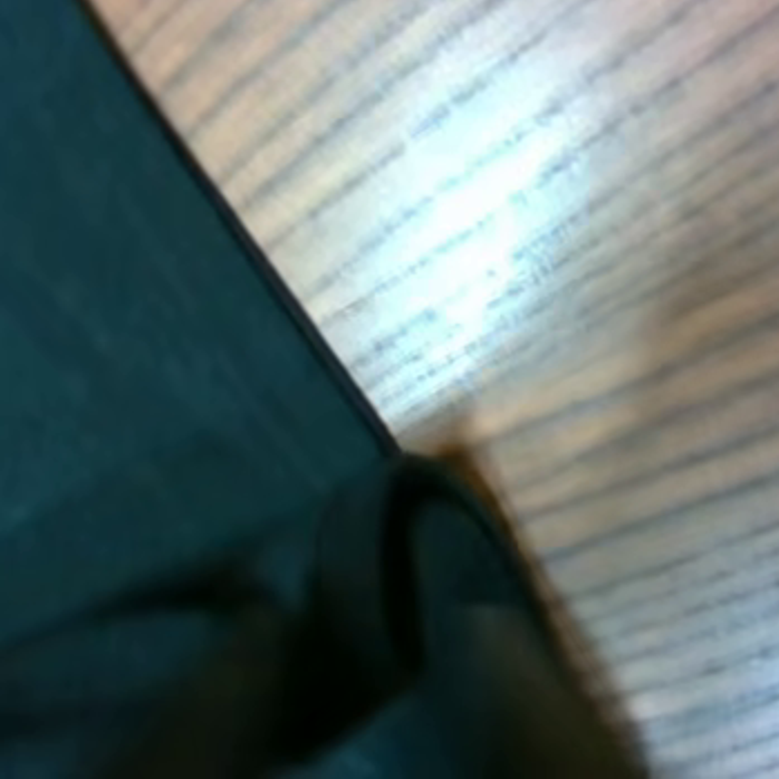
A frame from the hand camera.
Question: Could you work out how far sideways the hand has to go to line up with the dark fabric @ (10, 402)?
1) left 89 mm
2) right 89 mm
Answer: 1

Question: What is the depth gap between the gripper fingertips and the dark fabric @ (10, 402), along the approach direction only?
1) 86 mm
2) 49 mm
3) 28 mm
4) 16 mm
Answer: 1

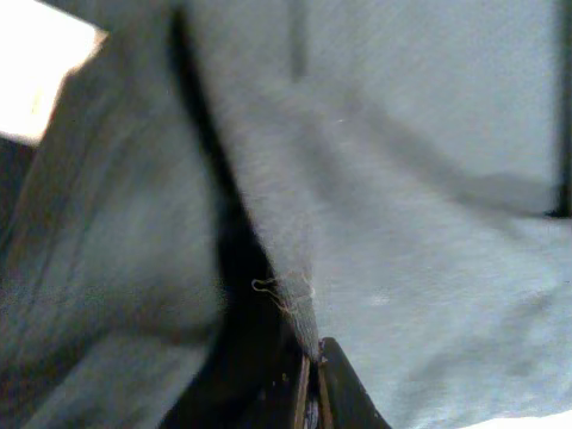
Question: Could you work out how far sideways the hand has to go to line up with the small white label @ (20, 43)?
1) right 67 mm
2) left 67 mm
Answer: 2

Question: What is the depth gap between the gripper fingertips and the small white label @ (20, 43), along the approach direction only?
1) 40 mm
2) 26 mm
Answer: 2

